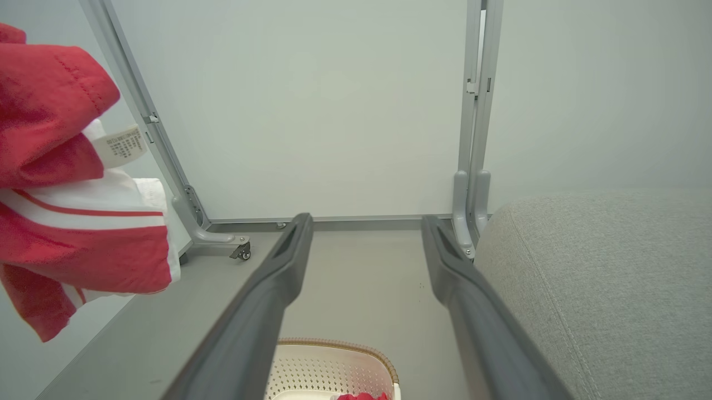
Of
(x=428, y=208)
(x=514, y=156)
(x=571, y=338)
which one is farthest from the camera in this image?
(x=428, y=208)

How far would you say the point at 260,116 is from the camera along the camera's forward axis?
839 millimetres

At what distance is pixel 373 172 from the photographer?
2.907 ft

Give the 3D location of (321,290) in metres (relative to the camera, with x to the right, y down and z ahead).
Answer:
(-0.100, 0.268, 0.804)

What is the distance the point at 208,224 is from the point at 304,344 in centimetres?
77.6

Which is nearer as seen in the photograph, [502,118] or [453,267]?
[453,267]

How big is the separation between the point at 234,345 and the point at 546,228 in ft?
1.540

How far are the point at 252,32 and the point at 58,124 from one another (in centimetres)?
70.7

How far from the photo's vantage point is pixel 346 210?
38.26 inches

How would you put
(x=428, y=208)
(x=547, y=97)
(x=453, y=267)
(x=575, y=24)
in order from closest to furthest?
1. (x=453, y=267)
2. (x=575, y=24)
3. (x=547, y=97)
4. (x=428, y=208)

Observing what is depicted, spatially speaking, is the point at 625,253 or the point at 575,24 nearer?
the point at 625,253

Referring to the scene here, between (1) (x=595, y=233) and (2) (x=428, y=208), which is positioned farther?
(2) (x=428, y=208)

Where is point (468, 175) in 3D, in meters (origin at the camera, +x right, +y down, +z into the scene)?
(0.350, -0.075, 0.845)

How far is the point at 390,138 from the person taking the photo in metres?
0.823

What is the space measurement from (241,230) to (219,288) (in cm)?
30.0

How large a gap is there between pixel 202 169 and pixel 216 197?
4.53 inches

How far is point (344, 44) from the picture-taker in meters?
0.710

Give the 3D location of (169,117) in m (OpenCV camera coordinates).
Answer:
(-0.610, -0.269, 0.877)

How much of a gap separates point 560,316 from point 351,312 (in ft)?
1.696

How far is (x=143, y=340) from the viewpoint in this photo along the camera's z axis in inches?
28.67

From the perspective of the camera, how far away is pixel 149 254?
214 millimetres

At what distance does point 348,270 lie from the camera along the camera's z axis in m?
0.858

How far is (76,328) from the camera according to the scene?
60.3 centimetres
